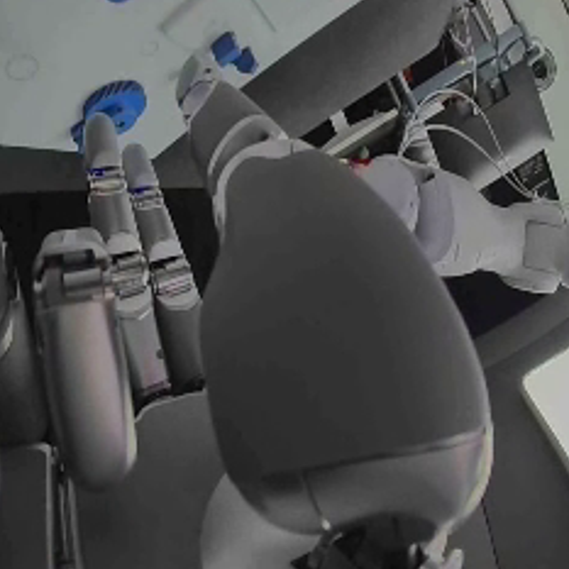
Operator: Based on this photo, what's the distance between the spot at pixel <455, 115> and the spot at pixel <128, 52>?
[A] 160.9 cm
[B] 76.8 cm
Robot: [A] 160.9 cm
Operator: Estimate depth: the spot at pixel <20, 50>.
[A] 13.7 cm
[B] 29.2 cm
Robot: [A] 13.7 cm
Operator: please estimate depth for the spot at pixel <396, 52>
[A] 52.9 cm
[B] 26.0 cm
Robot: [A] 52.9 cm
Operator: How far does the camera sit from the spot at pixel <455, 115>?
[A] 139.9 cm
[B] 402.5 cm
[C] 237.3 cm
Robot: [A] 139.9 cm
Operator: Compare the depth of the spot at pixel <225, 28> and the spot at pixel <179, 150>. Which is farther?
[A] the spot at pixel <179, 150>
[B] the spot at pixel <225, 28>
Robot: [A] the spot at pixel <179, 150>
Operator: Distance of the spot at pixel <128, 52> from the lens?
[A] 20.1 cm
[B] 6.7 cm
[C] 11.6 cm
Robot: [A] 20.1 cm
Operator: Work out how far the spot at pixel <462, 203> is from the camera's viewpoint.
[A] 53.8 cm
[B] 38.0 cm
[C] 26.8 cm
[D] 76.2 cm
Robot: [B] 38.0 cm
